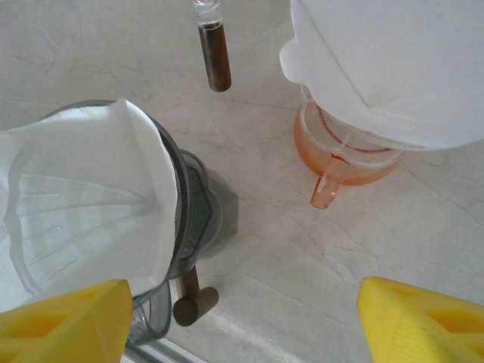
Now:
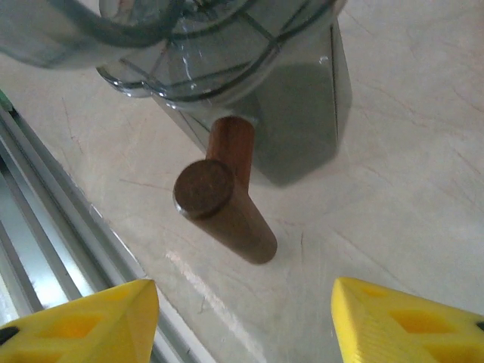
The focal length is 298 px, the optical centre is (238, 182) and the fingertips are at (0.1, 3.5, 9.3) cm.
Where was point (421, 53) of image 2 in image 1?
[268, 161]
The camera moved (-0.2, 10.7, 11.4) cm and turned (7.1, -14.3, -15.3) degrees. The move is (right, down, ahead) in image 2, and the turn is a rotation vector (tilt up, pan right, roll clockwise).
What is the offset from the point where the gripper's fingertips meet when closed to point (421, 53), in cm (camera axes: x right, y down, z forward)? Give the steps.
Same point in image 1: (268, 161)
Lens distortion: small
Without the rotation = (268, 161) rotated by (-7.1, 14.3, 15.3) degrees = (346, 217)
Shift in y = 217 - 53 = 164 px
Pixels from centre = 217 - 182 = 35 px
Depth = (focal length · move down - pixels from centre · move ahead) / shift = (298 · 10.7 - 35 · 11.4) / 164 = (3188.6 - 399) / 164 = 2789.6 / 164 = 17.0 cm
Right of the camera ≈ 10.6 cm
Down from the camera ≈ -7.5 cm
Offset = (right, down, depth) - fingertips = (10.6, -7.5, 17.0) - (0.1, 3.5, 9.3) = (10.5, -11.0, 7.7) cm
Between the fingers? no
